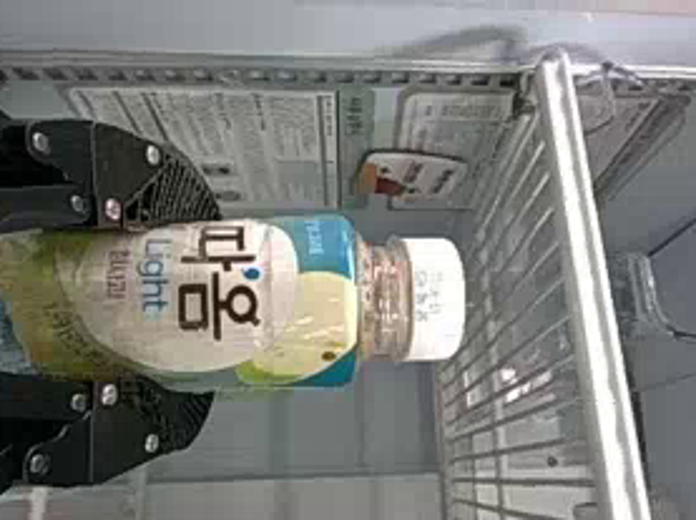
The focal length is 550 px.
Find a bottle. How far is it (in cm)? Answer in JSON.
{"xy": [234, 305], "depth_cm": 14.8}
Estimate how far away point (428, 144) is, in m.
0.339
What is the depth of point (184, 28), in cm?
24.6
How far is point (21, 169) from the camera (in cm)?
12.4
